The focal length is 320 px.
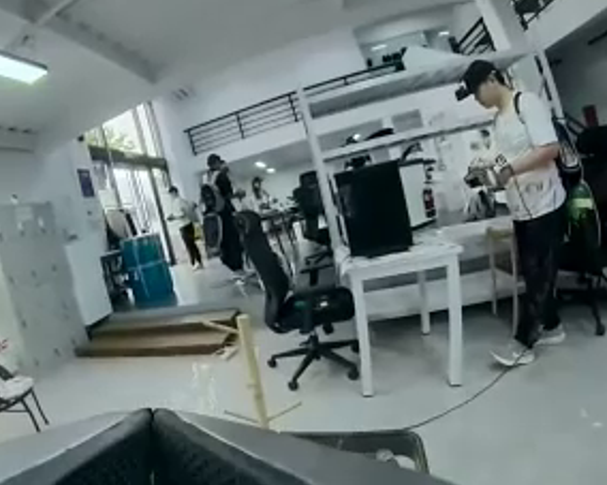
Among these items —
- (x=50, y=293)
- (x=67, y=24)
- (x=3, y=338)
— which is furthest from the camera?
(x=50, y=293)

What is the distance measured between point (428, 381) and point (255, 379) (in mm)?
1653

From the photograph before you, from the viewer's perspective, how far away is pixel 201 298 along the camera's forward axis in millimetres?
3592

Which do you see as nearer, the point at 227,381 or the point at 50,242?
the point at 227,381

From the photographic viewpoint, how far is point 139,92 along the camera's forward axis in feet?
9.489

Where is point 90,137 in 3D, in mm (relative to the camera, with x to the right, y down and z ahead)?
(-3278, -1801, 4288)

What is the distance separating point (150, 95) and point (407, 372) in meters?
3.289

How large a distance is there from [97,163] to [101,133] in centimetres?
57.3

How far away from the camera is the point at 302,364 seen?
205.5 centimetres

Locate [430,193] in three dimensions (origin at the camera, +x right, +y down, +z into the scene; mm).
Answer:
(879, -329, 2351)

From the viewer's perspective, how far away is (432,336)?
7.836 feet

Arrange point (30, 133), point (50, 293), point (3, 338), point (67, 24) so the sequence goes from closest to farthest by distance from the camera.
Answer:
point (67, 24)
point (3, 338)
point (50, 293)
point (30, 133)

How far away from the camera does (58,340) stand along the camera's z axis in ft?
8.190

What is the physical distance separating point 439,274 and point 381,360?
3.960ft

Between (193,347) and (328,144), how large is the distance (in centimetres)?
643.1

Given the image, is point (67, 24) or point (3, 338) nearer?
point (67, 24)

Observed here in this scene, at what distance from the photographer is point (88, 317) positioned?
3.007 m

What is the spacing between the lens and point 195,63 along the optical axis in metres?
2.844

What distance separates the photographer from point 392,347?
7.693 ft

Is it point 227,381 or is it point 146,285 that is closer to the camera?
point 227,381

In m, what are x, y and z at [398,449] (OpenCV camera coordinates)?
(0.221, 0.407, 0.630)

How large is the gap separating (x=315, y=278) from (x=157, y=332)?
1688 mm

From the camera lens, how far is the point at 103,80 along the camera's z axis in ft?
8.515
